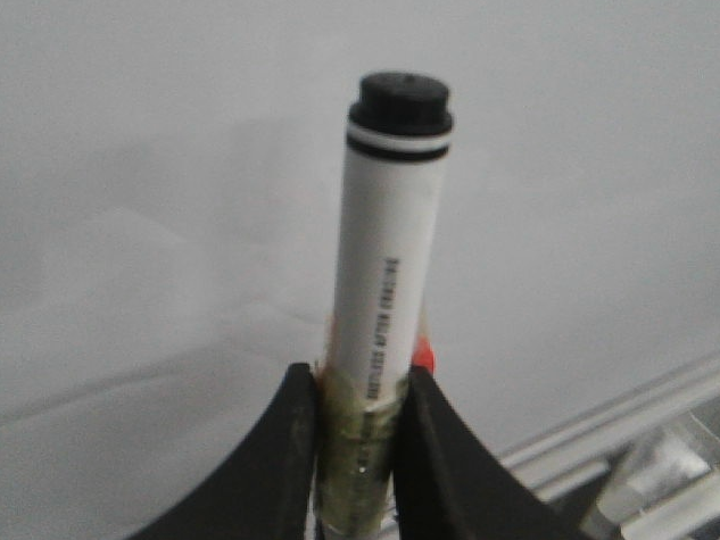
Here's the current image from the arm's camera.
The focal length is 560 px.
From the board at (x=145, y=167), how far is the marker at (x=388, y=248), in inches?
Best guess: 2.9 in.
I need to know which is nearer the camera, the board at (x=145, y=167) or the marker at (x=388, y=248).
The marker is closest.
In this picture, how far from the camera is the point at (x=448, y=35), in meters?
0.142 m, roughly.
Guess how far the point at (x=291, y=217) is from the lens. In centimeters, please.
Estimated at 15.5 cm.
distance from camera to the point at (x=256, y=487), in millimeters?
Around 73 mm.
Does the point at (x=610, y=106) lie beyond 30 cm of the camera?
No.
